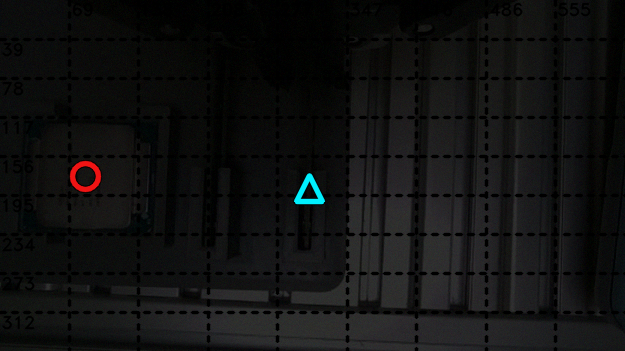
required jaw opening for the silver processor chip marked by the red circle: 40 millimeters
